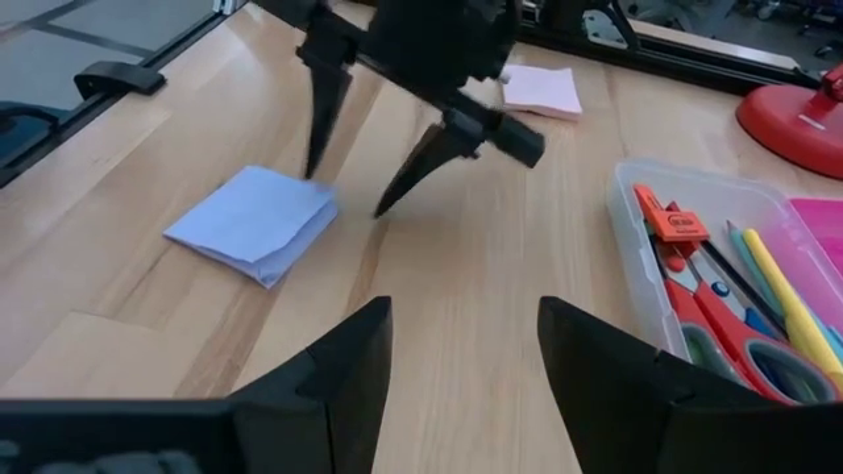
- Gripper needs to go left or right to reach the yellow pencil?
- Right
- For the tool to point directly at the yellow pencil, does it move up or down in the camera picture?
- Down
